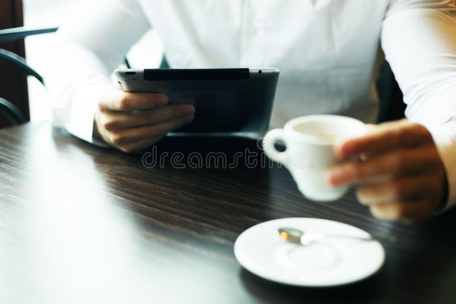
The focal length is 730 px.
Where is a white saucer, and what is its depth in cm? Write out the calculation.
Position in the image: (310, 256)
Endpoints: (234, 249), (383, 258)
Size in pixels = √((383 - 234)² + (258 - 249)²) = 149 px
Actual size ≈ 13.3 cm
Depth = focal length × actual size / size in pixels = 730 × 13.3 / 149 = 65.2 cm
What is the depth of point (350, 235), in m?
0.683
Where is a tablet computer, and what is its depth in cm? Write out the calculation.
Position in the image: (212, 95)
Endpoints: (117, 79), (271, 105)
Size in pixels = √((271 - 117)² + (105 - 79)²) = 156 px
Actual size ≈ 19.1 cm
Depth = focal length × actual size / size in pixels = 730 × 19.1 / 156 = 89.4 cm
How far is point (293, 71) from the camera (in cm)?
118.0
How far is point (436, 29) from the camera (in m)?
1.006
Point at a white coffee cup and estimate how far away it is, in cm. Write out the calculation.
Position in the image: (312, 150)
Endpoints: (297, 187), (329, 115)
Size in pixels = √((329 - 297)² + (187 - 115)²) = 79 px
Actual size ≈ 7.0 cm
Depth = focal length × actual size / size in pixels = 730 × 7.0 / 79 = 64.7 cm
